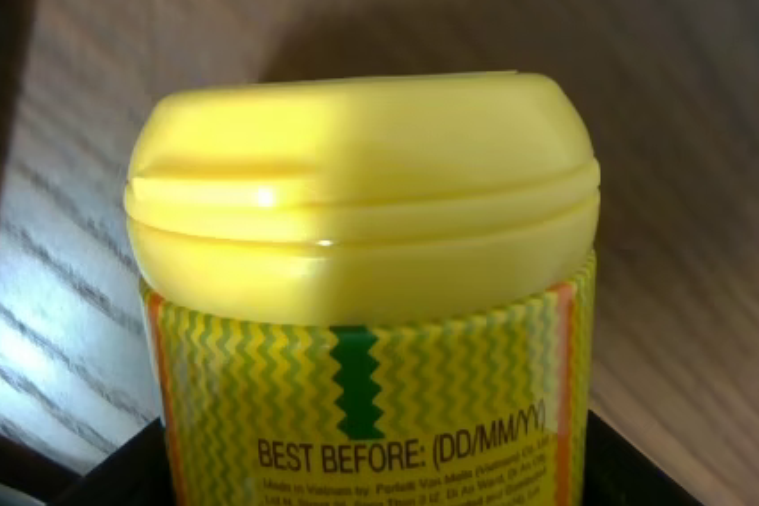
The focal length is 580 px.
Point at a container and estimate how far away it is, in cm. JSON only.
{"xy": [362, 211], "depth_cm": 5.4}
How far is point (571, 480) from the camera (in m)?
0.069
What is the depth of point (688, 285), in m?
0.129
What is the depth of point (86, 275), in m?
0.107
